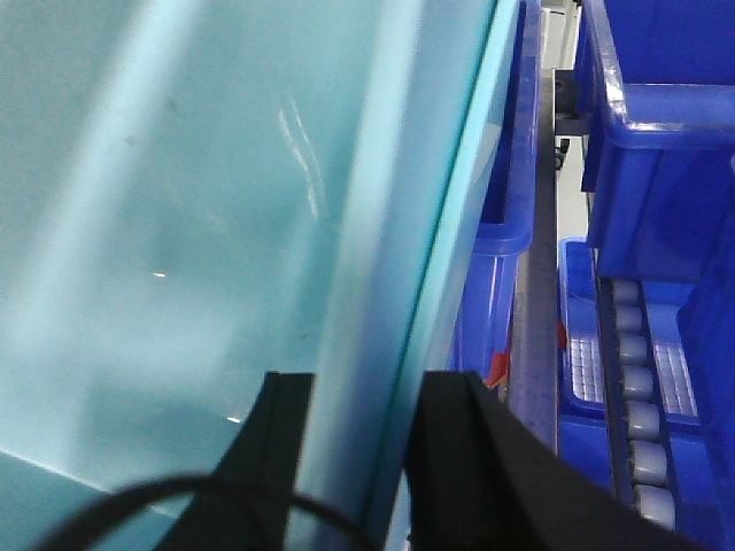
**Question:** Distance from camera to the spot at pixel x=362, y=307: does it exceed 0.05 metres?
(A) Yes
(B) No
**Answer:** (A)

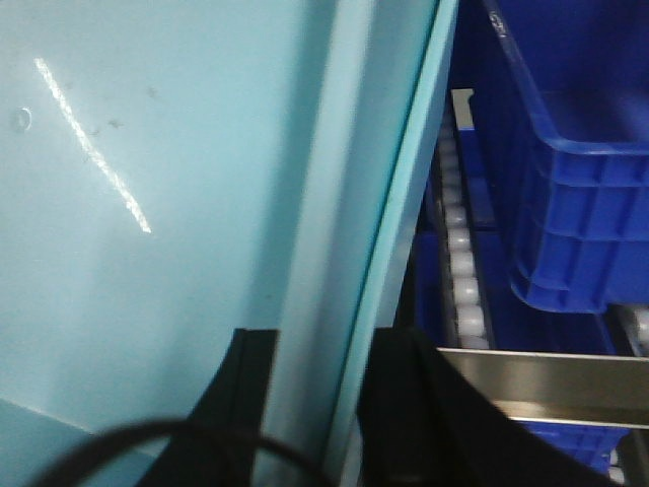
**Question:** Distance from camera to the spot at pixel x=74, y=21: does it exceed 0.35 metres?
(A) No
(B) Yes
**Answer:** (A)

